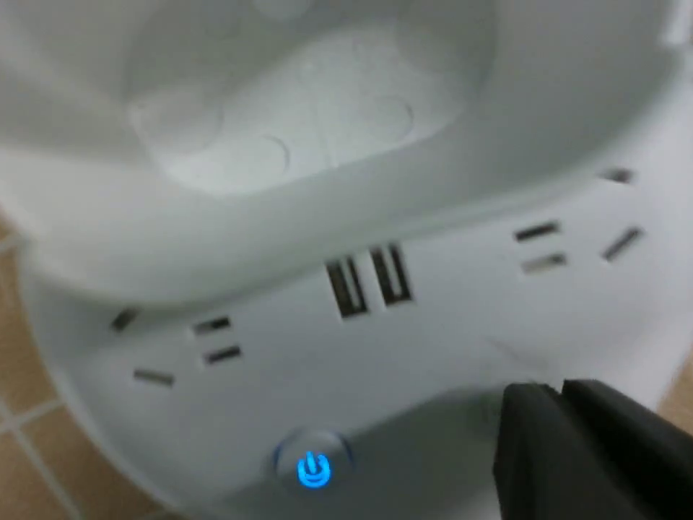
Operator: Who is nearer to the camera, the blue button at pixel [312, 469] or pixel [142, 240]? Answer in JSON.
Robot: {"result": "pixel [142, 240]"}
Operator: From the camera's point of view, how much farther is the cup holder at pixel [277, 144] than pixel [35, 126]? Give it in centimeters. Answer in JSON.
Robot: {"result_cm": 4.3}
Operator: pixel [240, 315] or pixel [638, 438] nearer to camera
Answer in JSON.
Robot: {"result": "pixel [638, 438]"}
Operator: What's the straight distance from pixel [626, 221] over to the cup holder at pixel [277, 144]? Give it in centimeters. Answer in JSON.
Robot: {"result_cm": 6.7}
